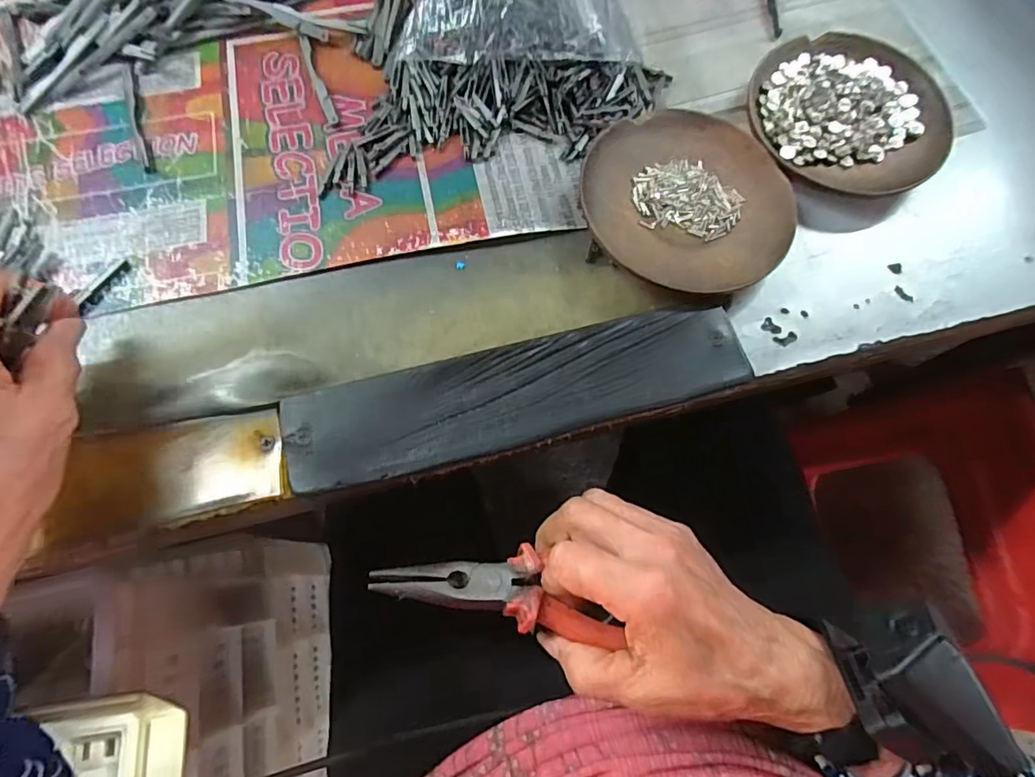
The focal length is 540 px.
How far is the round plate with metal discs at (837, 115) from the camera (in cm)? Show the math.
Edges: (748, 115), (952, 115)
Real size ≈ 12.1 cm
Apparent size = 952 - 748 = 204 px
Depth = focal length * real size / apparent size = 540 * 12.1 / 204 = 32.0 cm
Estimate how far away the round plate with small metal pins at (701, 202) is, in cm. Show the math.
Edges: (580, 202), (796, 202)
Real size ≈ 11.8 cm
Apparent size = 796 - 580 = 216 px
Depth = focal length * real size / apparent size = 540 * 11.8 / 216 = 29.5 cm
